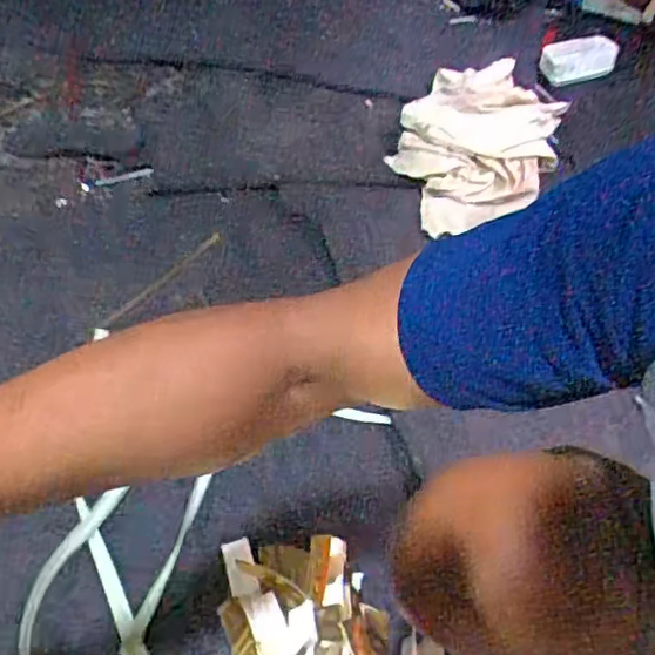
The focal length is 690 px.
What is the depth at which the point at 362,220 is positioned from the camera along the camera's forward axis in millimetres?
1035

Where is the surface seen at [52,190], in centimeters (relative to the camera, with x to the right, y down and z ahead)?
(-45.0, -22.4, 112.7)

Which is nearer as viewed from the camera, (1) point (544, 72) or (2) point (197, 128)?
(2) point (197, 128)

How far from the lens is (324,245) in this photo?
3.454 ft

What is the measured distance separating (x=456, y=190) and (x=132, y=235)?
1.586 feet

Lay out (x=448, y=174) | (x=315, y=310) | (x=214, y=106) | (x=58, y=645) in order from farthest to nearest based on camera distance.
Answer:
(x=448, y=174) > (x=214, y=106) > (x=58, y=645) > (x=315, y=310)

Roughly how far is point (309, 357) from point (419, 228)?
73.2 cm

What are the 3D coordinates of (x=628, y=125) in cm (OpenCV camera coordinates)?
(48.8, -32.8, 111.7)

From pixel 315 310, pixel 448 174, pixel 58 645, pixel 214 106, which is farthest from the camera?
pixel 448 174

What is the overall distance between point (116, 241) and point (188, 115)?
0.675 feet

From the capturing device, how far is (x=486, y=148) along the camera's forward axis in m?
1.037

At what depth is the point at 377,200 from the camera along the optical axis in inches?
40.71

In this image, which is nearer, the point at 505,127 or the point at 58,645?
the point at 58,645

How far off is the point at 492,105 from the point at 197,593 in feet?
2.658

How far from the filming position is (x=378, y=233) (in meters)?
1.036

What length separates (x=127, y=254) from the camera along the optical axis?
39.00 inches

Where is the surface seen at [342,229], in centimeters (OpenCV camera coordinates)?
(2.2, -14.7, 103.6)

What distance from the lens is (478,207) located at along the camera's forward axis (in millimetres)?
1034

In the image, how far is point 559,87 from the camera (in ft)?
3.776

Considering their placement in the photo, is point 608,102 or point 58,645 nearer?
point 58,645

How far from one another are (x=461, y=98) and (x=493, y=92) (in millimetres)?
54

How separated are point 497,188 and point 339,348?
2.507ft

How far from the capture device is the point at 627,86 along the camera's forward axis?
1.118m
